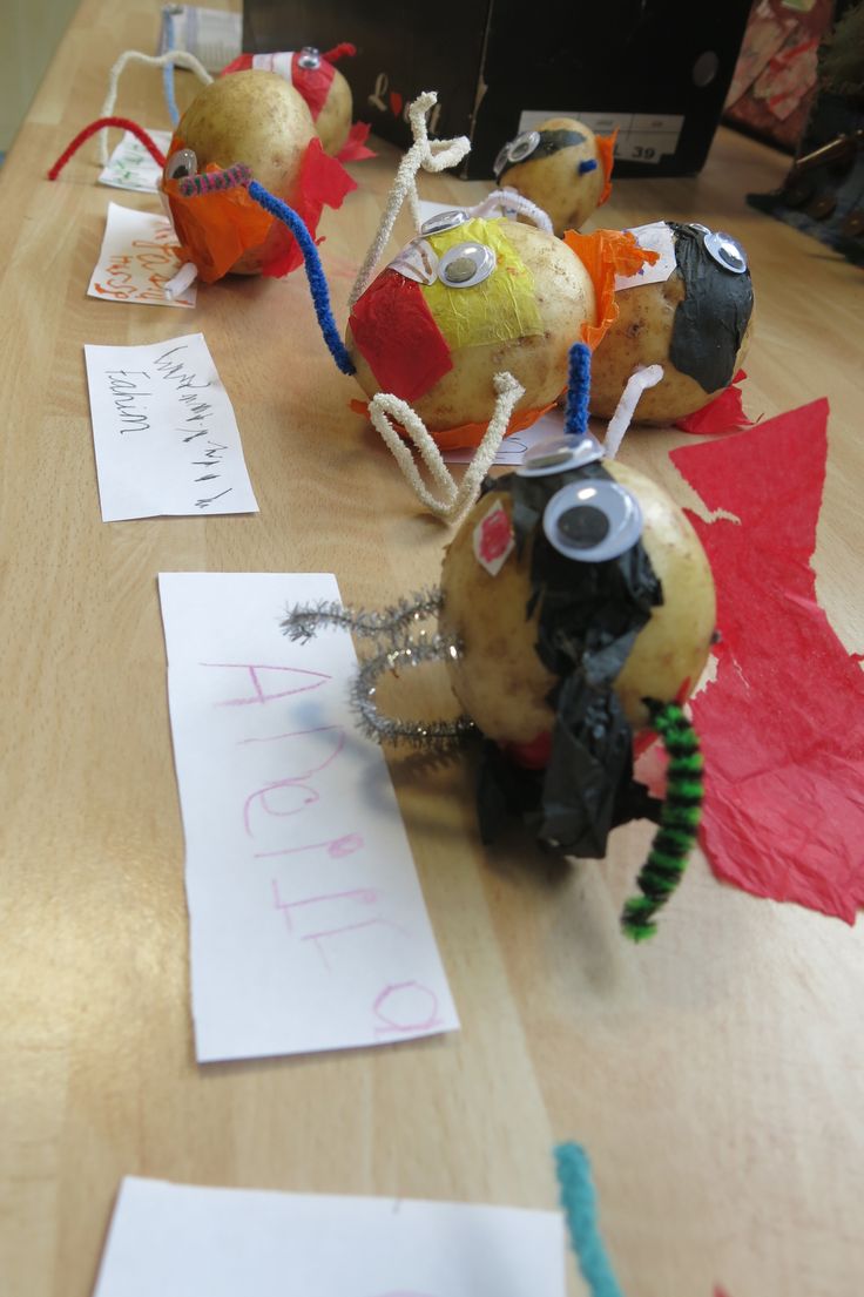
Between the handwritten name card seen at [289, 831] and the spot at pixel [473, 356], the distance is 161 millimetres.
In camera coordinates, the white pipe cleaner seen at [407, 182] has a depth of 455 millimetres.
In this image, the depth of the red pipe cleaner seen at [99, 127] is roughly 589 millimetres.
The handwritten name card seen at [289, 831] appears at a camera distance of 327 millimetres.
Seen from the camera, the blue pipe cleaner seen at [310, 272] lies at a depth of 448 millimetres.
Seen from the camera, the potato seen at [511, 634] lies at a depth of 310 millimetres.
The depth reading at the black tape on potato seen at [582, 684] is 299 millimetres.
